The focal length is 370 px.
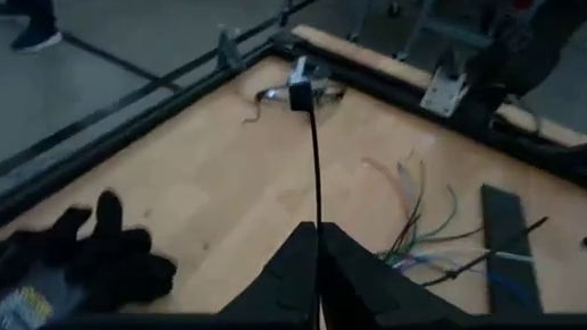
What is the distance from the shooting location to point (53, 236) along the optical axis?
0.28 metres

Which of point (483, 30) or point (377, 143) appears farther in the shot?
point (483, 30)

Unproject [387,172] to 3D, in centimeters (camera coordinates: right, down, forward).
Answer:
(12.6, 1.1, 49.8)

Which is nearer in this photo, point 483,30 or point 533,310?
point 533,310

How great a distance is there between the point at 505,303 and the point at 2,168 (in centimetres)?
162.6

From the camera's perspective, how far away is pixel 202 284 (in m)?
0.32

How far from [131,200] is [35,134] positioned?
4.763 ft

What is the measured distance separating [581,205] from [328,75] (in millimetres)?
419

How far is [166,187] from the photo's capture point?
0.40m

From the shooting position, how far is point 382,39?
3117 mm

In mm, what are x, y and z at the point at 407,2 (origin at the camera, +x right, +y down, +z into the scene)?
(1059, -1517, 3491)

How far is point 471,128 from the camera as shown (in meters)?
0.60

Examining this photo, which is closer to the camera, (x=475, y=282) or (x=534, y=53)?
(x=475, y=282)

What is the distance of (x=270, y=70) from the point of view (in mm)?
636

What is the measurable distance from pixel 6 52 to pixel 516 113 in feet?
7.52

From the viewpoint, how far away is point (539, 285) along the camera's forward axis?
0.41 m

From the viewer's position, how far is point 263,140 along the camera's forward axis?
49.3 centimetres

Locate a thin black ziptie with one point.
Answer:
[315, 149]
